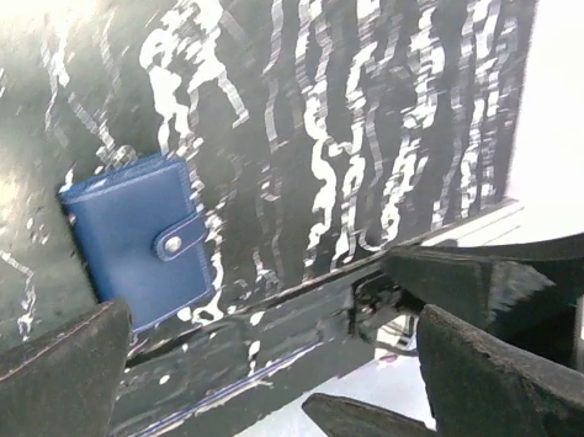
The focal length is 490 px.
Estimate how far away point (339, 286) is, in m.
0.493
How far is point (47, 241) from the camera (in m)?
0.286
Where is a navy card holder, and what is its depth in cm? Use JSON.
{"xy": [139, 229], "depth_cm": 30.3}
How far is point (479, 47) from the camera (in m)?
0.533
